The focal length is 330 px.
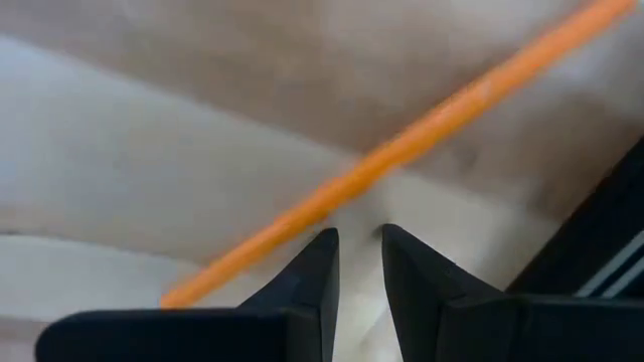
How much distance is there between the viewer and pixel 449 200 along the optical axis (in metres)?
0.110

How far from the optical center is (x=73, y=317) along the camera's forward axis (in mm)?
36

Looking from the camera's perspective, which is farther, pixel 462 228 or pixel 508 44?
pixel 462 228

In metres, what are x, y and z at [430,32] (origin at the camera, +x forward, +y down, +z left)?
(0.088, -0.040, -0.027)

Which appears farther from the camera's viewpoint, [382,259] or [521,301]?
[382,259]

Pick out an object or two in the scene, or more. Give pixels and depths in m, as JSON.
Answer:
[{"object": "orange pencil", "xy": [403, 151], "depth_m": 0.098}]

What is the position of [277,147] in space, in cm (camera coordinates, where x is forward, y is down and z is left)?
(9.4, -1.0, 1.5)

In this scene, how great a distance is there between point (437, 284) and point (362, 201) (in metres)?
0.043

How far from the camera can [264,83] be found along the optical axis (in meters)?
0.086

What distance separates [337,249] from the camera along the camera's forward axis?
0.091 metres

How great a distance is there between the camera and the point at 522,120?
10.2cm

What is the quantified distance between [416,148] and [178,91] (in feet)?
0.221

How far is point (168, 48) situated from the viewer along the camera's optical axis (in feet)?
0.254

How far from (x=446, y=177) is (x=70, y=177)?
0.358ft

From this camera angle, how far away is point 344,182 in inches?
3.94

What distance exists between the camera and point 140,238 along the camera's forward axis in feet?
0.325

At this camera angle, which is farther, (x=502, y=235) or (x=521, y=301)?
(x=502, y=235)

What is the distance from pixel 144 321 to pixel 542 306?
4.4 centimetres
